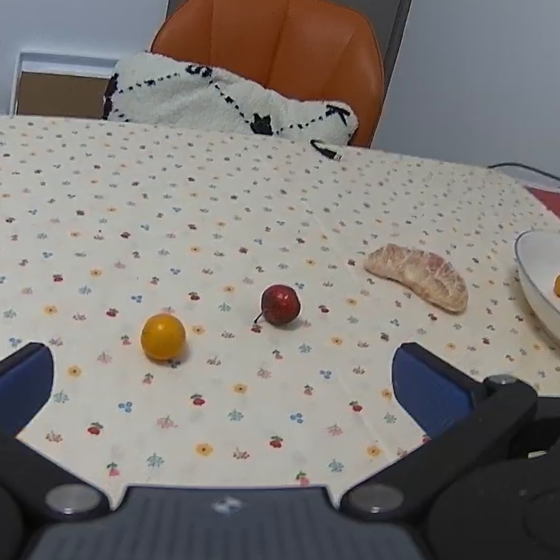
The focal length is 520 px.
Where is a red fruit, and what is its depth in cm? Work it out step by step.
Pixel: (281, 304)
Endpoints: (275, 327), (285, 285)
Size in the image = √((285 − 275)² + (327 − 285)²) = 43 px
Physical size ≈ 2.7 cm
Distance = focal length × physical size / size in the image = 520 × 2.7 / 43 = 32.7 cm
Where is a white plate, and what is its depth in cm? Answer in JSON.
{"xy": [538, 310], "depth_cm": 35.5}
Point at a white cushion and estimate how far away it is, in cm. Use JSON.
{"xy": [232, 104], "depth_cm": 95.3}
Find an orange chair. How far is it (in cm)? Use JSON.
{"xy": [274, 51], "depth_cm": 105.8}
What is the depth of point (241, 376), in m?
0.284
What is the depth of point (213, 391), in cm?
27.0
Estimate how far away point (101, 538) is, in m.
0.051
